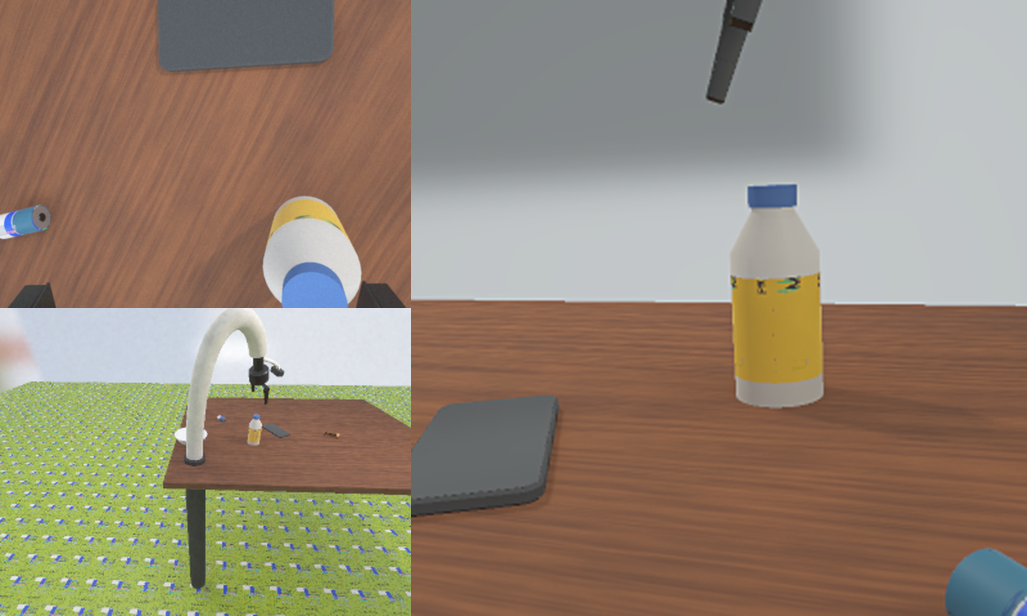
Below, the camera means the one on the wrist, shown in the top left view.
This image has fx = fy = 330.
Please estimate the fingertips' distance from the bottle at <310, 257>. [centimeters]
9.2cm
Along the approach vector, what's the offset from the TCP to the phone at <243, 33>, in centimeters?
22.2cm
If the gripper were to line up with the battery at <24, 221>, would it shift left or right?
left
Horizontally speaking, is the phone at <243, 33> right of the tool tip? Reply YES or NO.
YES
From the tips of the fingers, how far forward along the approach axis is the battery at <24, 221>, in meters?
0.200m
